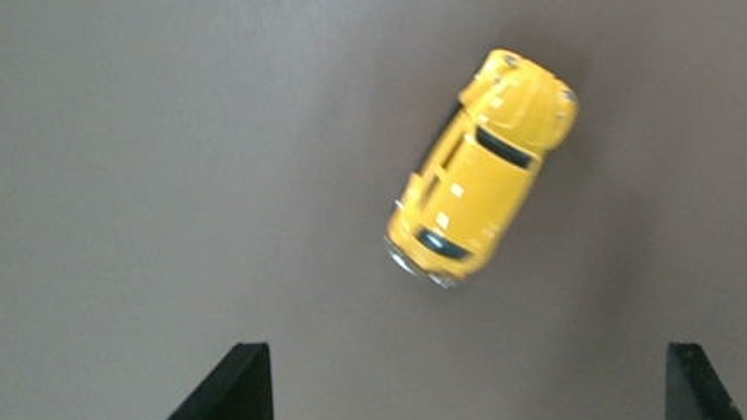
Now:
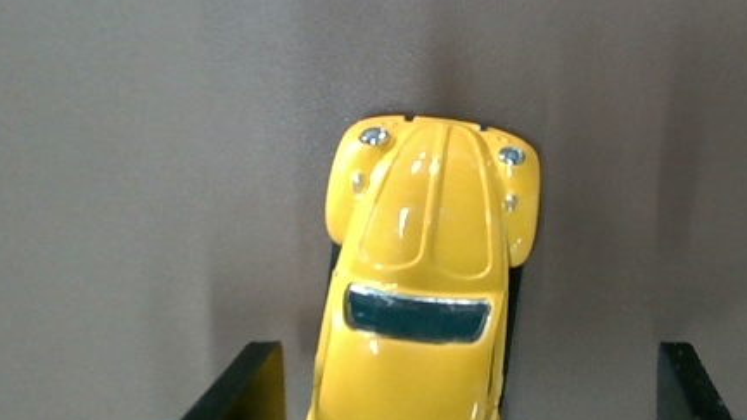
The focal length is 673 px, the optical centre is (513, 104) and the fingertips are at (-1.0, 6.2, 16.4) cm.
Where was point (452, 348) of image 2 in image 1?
[513, 167]
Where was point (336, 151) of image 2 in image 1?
[487, 57]
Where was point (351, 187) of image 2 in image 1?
[492, 80]
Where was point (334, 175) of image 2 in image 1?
[484, 70]
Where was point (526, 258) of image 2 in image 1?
[556, 147]
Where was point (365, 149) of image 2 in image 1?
[505, 65]
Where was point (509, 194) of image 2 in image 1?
[560, 113]
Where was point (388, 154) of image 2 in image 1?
[513, 72]
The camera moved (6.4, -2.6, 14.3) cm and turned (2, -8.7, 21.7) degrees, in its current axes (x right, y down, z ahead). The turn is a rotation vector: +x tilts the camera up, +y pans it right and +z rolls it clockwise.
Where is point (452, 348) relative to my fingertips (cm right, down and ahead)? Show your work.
In image 1: (513, 167)
Lens distortion: small
Corrected for the turn = (513, 167) rotated by (-2, 8.7, -21.7) degrees = (642, 167)
Shift in x = 642 - 452 = 190 px
Pixels from centre = 642 - 513 = 129 px
Depth = (focal length * move right - pixels from centre * move ahead) / shift = (673 * 6.4 - 129 * 14.3) / 190 = (4307.2 - 1844.7) / 190 = 2462.5 / 190 = 13.0 cm
Right of the camera = (x - centre x) * depth / focal length = (452 - 513) * 13.0 / 673 = -1.2 cm
Down from the camera = (y - centre y) * depth / focal length = (348 - 104) * 13.0 / 673 = 4.7 cm
Offset = (right, down, depth) - fingertips = (-1.2, 4.7, 13.0) - (-1.0, 6.2, 16.4) = (-0.2, -1.5, -3.4) cm
Would the fingertips close on that exact spot? maybe
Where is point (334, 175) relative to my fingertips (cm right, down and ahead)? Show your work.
In image 1: (484, 70)
Lens distortion: small
Corrected for the turn = (484, 70) rotated by (-2, 8.7, -21.7) degrees = (578, 87)
Shift in x = 578 - 334 = 244 px
Pixels from centre = 578 - 513 = 65 px
Depth = (focal length * move right - pixels from centre * move ahead) / shift = (673 * 6.4 - 65 * 14.3) / 244 = (4307.2 - 929.5) / 244 = 3377.7 / 244 = 13.8 cm
Right of the camera = (x - centre x) * depth / focal length = (334 - 513) * 13.8 / 673 = -3.7 cm
Down from the camera = (y - centre y) * depth / focal length = (175 - 104) * 13.8 / 673 = 1.5 cm
Offset = (right, down, depth) - fingertips = (-3.7, 1.5, 13.8) - (-1.0, 6.2, 16.4) = (-2.7, -4.7, -2.6) cm
Would the fingertips close on that exact spot? no
